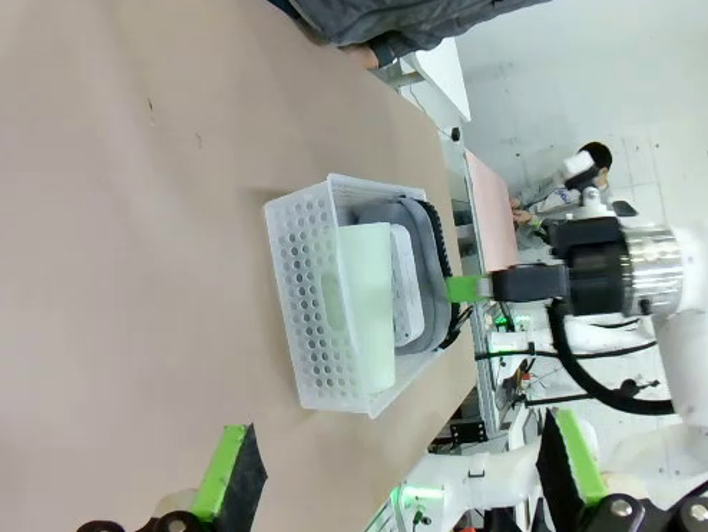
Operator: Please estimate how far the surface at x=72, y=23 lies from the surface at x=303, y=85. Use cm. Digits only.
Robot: 32.7
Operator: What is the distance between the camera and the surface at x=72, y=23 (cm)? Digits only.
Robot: 28.2
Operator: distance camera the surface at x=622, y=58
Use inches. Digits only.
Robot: 122.9
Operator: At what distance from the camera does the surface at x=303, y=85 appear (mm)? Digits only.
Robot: 580
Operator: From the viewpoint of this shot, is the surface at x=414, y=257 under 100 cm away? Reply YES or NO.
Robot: YES
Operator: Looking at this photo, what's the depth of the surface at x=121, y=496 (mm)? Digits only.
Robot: 277
